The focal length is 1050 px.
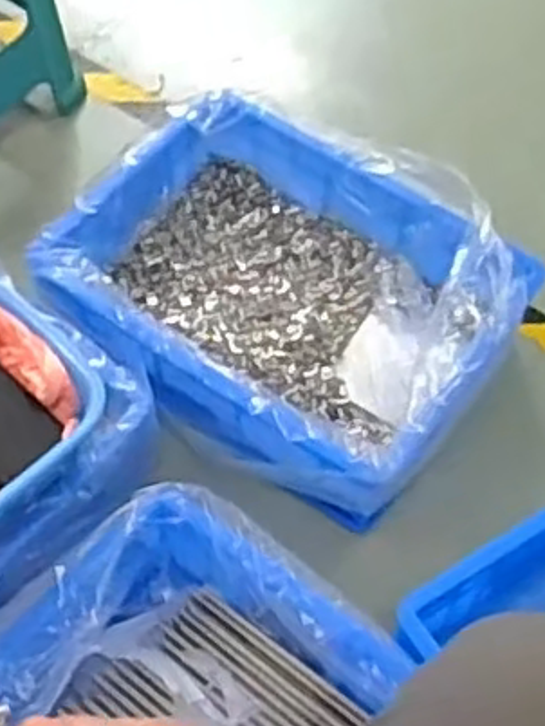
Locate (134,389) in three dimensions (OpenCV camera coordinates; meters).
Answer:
(-0.120, 0.024, 0.908)

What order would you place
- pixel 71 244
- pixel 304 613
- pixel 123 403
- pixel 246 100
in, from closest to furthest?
pixel 304 613 < pixel 123 403 < pixel 71 244 < pixel 246 100

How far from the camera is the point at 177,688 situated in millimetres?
812

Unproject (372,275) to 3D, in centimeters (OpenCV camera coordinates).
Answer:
(10.2, -8.6, 108.1)

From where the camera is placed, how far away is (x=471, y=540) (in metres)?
1.144

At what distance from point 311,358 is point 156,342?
0.562ft

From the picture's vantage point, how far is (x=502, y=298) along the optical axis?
98.1 cm

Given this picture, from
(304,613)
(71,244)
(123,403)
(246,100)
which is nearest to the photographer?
(304,613)

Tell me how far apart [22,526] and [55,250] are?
306 mm

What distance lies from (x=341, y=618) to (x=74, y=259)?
0.432 metres

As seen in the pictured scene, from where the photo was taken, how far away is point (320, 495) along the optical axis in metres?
0.909

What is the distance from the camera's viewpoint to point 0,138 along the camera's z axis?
129.5 centimetres

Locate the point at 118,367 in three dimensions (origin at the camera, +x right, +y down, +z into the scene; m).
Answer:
(-0.136, 0.006, 0.927)

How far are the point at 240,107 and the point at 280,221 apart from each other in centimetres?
12.2

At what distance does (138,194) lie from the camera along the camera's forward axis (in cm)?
107.1

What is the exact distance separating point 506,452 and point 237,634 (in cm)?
39.9

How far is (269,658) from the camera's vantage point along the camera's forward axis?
0.847 m

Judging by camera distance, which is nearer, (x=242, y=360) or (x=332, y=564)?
(x=242, y=360)

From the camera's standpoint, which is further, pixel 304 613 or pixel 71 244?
pixel 71 244

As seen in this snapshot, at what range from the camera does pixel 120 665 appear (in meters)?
0.844

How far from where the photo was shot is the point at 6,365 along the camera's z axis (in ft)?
2.808

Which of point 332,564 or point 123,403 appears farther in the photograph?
point 332,564

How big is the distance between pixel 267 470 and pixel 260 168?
15.09 inches
